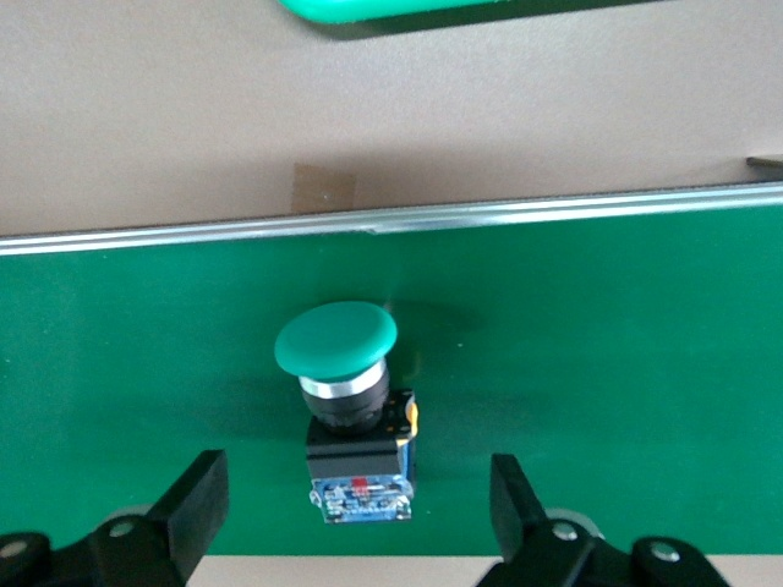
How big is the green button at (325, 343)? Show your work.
Physical size ≈ 3.8 cm
Opposite edges: (275, 352), (396, 331)
Size in the image = sqrt((396 - 275)^2 + (352 - 331)^2) = 123 px
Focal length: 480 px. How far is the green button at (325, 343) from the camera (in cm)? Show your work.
Depth = focal length * physical size / size in the image = 480 * 3.8 / 123 = 14.8 cm
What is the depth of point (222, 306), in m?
0.166
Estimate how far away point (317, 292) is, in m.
0.162
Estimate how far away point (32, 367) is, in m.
0.182
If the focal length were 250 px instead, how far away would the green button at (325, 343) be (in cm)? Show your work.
Depth = focal length * physical size / size in the image = 250 * 3.8 / 123 = 7.7 cm
